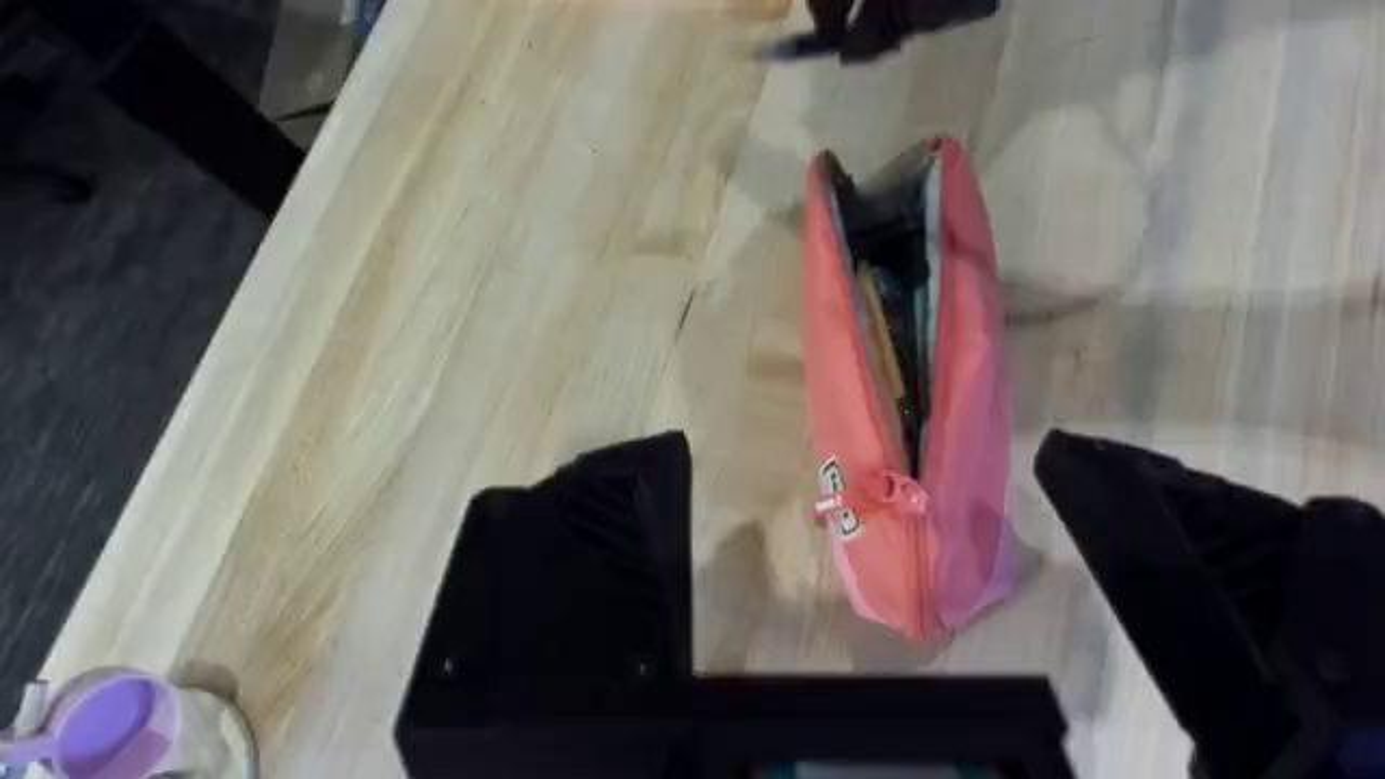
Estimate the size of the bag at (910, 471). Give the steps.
Actual size ≈ 24.1 cm
Opposite edges: (893, 165), (921, 643)
Apparent size = √((921 - 893)² + (643 - 165)²) = 479 px
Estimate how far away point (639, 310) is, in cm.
46.9
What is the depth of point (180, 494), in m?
0.50
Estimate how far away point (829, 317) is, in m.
0.35
